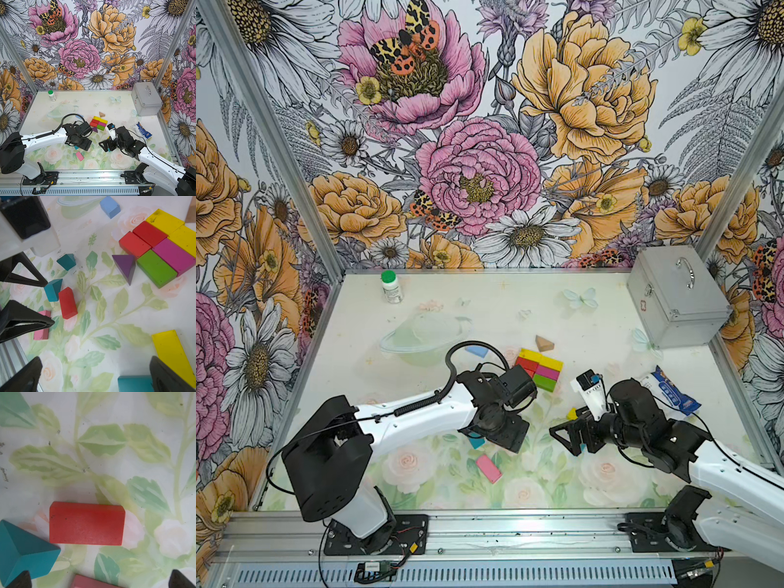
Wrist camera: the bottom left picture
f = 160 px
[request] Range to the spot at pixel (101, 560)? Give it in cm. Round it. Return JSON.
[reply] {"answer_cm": 15}
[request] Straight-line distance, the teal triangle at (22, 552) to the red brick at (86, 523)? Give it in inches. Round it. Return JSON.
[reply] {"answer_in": 2}
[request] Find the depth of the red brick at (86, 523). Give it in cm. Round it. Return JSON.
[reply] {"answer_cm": 13}
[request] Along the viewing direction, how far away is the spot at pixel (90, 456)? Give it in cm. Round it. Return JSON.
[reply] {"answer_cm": 13}
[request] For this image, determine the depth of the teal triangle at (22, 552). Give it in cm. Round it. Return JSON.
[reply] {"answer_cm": 12}
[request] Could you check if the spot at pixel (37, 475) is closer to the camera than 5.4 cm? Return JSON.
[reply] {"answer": false}
